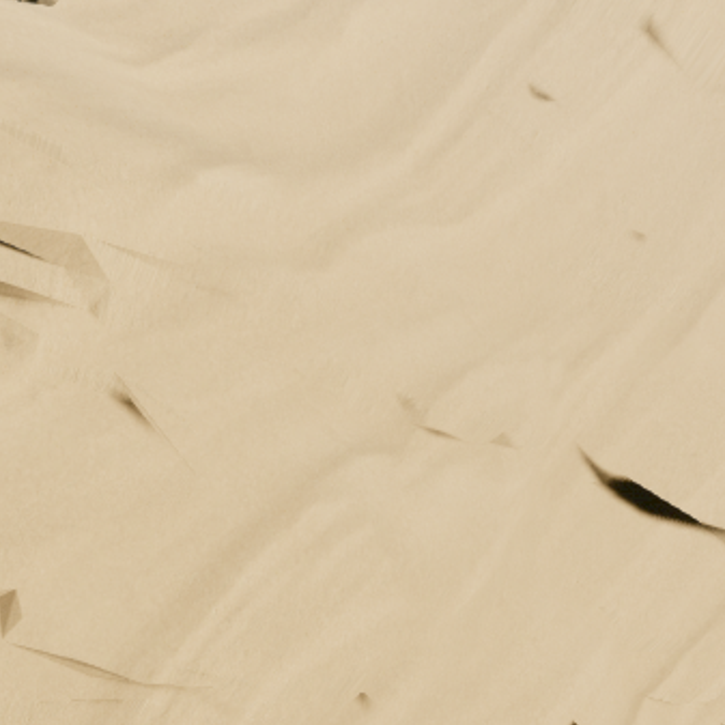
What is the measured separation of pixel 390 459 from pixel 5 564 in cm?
345

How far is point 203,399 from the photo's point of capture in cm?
556

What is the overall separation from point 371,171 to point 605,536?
5185 mm

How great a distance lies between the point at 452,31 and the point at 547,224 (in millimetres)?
2352

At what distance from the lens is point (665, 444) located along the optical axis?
8.75 metres

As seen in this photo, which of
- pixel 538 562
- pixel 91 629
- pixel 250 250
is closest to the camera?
pixel 91 629

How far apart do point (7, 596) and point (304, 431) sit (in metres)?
2.74

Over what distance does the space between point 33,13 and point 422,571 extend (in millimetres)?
5732

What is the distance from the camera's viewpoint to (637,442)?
881cm

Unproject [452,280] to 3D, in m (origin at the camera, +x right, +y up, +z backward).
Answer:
(0.88, 0.85, -7.49)

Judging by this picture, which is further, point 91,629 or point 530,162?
point 530,162

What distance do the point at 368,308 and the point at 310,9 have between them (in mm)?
3022

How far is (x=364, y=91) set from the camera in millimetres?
7212

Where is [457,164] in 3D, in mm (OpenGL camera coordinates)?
(959, 2155, -7870)

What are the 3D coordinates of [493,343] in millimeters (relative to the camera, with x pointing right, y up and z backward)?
(1309, 195, -7615)

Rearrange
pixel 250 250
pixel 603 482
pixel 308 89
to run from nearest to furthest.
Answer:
pixel 250 250 < pixel 308 89 < pixel 603 482

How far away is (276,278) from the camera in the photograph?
601 cm

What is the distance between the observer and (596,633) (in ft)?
27.6

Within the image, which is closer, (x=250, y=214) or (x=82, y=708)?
(x=82, y=708)

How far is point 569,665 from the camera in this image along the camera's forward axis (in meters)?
8.00

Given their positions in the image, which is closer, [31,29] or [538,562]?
[31,29]

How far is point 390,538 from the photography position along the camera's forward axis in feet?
20.3

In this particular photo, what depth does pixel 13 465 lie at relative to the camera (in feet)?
15.6
